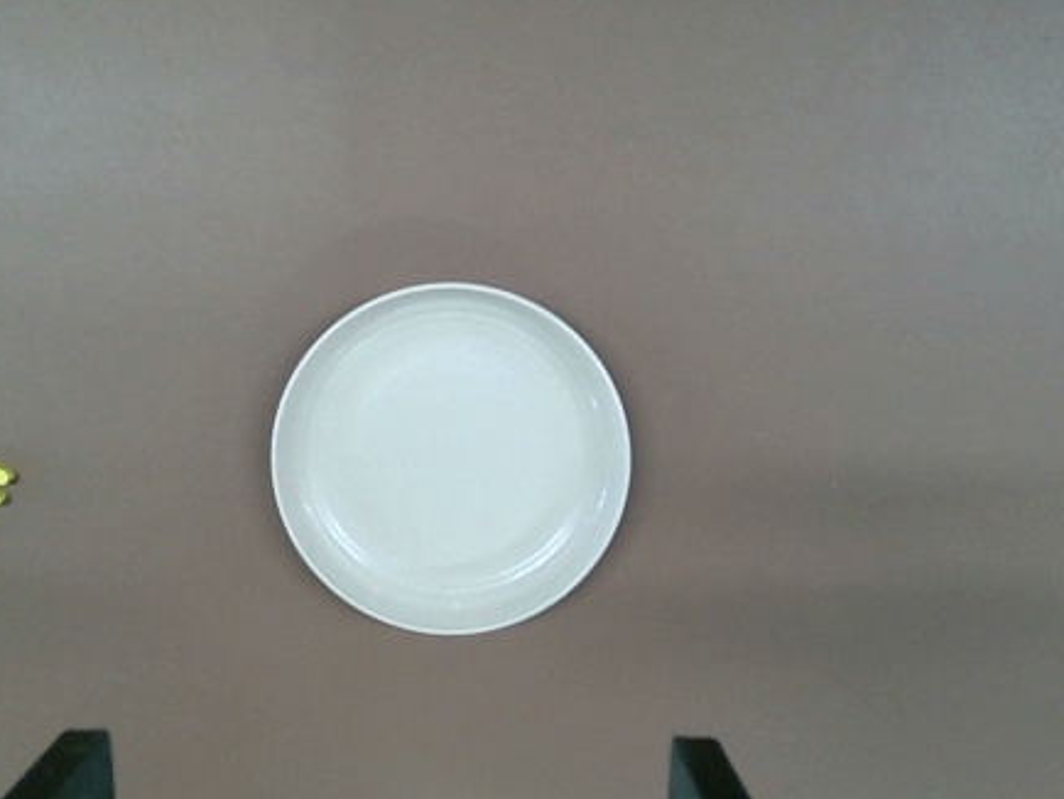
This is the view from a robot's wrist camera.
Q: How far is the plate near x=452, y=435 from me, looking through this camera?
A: From the lens, the plate near x=452, y=435 is about 0.540 m away.
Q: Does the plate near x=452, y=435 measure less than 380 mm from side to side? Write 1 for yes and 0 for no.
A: 1
